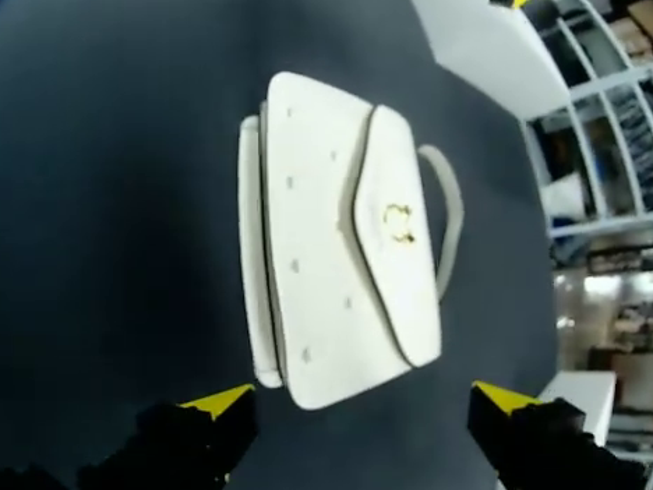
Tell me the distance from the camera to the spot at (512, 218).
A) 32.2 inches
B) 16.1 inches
B
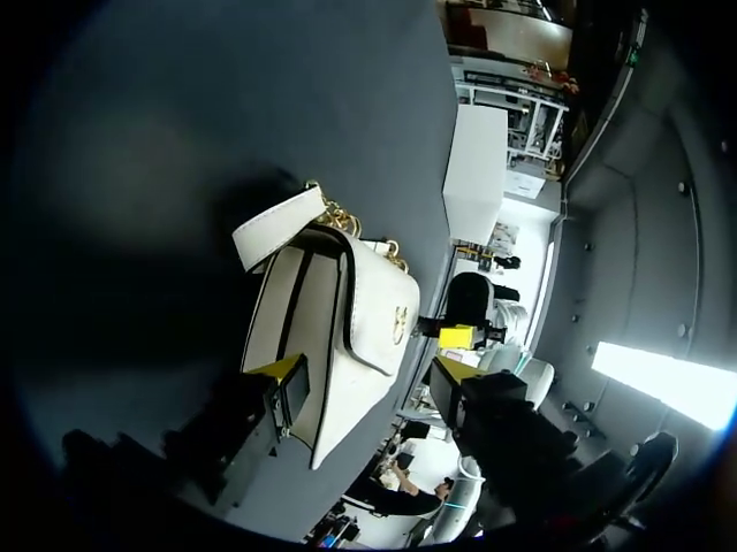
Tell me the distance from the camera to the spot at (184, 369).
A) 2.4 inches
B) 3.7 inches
B
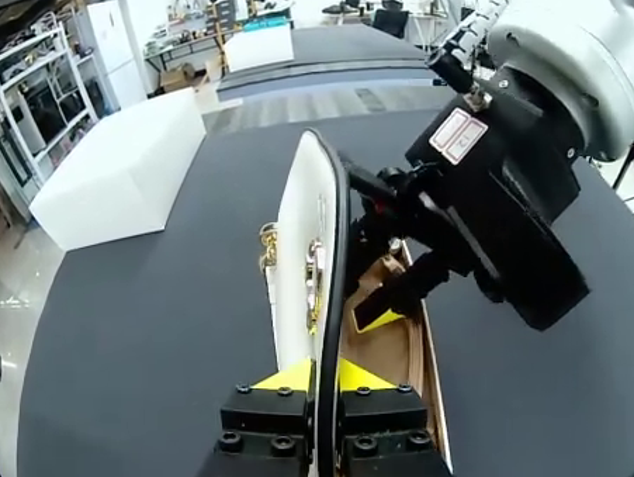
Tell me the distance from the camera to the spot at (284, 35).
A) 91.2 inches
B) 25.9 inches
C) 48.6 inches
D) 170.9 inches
C
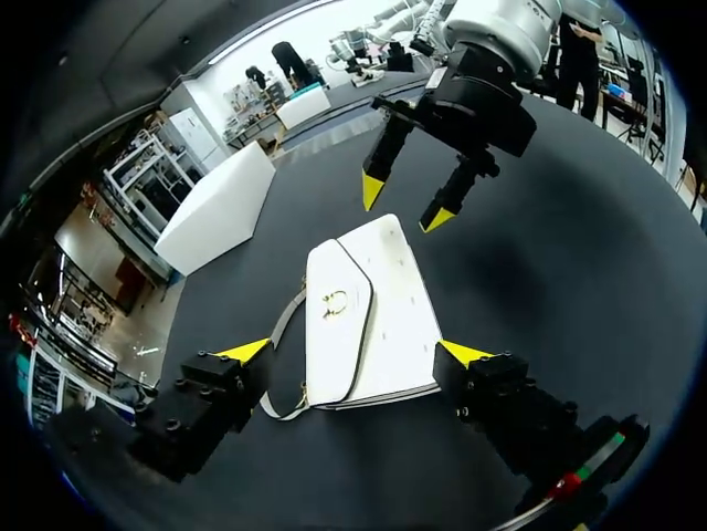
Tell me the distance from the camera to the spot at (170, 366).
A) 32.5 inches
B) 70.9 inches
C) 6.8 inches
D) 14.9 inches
D
